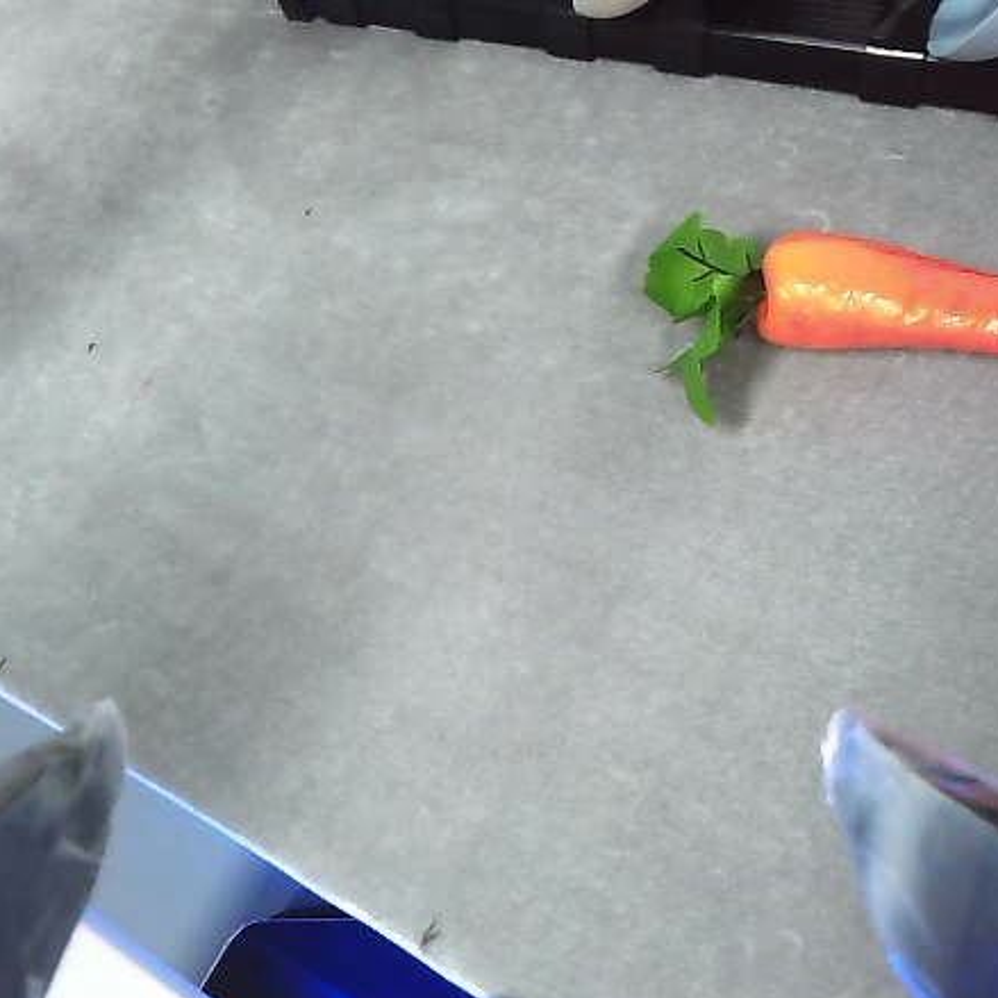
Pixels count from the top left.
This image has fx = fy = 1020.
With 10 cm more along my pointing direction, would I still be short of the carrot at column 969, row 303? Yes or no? yes
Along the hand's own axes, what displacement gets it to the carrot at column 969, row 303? The gripper should go 16.5 cm to the right, 2.2 cm up and 23.9 cm forward.
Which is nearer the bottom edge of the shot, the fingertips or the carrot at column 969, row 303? The fingertips are nearer the bottom of the shot than the carrot at column 969, row 303.
